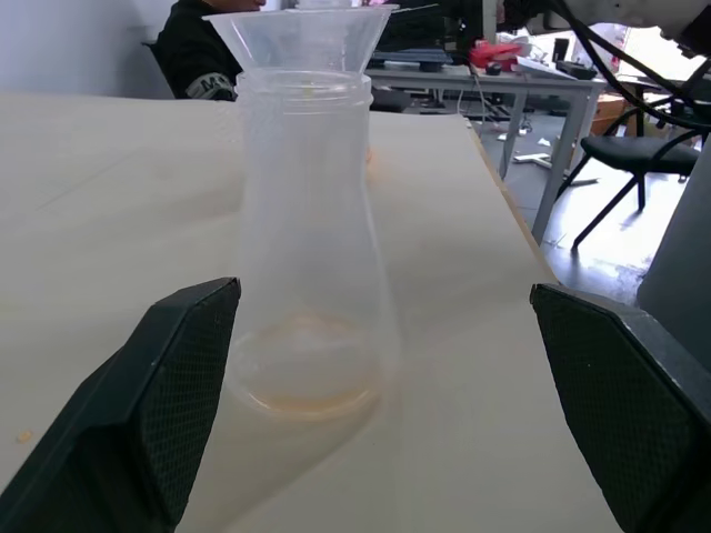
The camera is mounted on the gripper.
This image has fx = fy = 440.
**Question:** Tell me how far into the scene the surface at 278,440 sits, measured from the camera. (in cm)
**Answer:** Close to 16.4 cm.

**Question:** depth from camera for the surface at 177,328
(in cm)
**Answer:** I'd say 6.9 cm.

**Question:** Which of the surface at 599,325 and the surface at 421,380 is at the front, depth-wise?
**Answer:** The closer one is the surface at 599,325.

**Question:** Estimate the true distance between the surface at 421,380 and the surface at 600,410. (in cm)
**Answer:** They're about 12.3 cm apart.

